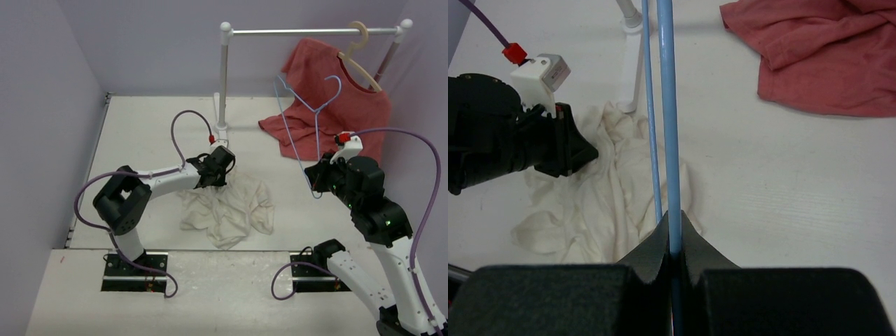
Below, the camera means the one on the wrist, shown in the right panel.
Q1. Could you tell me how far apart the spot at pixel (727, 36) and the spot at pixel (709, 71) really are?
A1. About 7.3 cm, straight-line.

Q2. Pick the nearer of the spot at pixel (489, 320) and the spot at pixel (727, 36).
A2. The spot at pixel (489, 320) is closer.

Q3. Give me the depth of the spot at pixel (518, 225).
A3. I'd say 52.2 cm.

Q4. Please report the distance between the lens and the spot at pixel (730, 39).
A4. The depth is 50.0 cm.

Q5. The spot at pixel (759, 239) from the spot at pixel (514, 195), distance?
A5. That's roughly 45.7 cm.

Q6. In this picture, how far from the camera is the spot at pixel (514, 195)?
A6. Roughly 55.3 cm from the viewpoint.

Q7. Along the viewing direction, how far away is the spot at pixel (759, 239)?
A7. About 39.7 cm from the camera.

